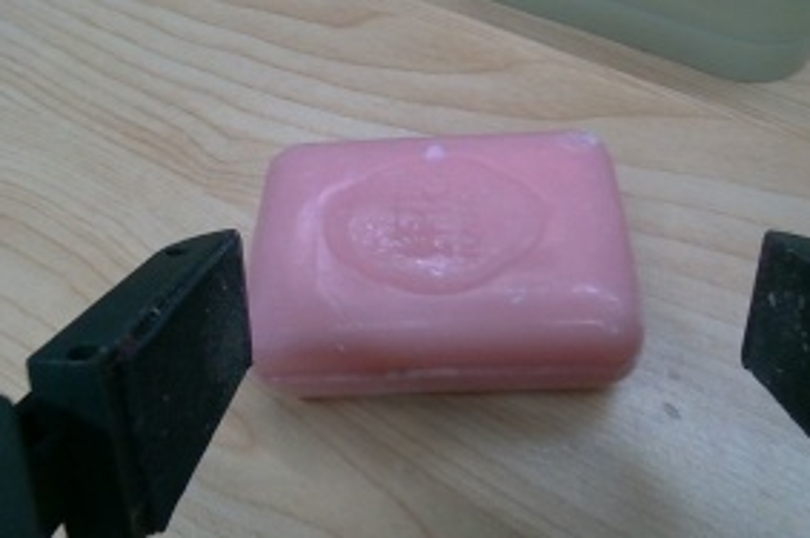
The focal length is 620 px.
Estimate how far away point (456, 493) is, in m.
0.12
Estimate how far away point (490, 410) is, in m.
0.13
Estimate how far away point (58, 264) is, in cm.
15.7
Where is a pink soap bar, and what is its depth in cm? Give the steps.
Location: (445, 267)
Edges: (439, 137), (449, 389)
Size in the image = sqrt((449 - 439)^2 + (389 - 137)^2) = 252 px
Physical size ≈ 5.3 cm
Depth = focal length * physical size / size in the image = 620 * 5.3 / 252 = 13.0 cm
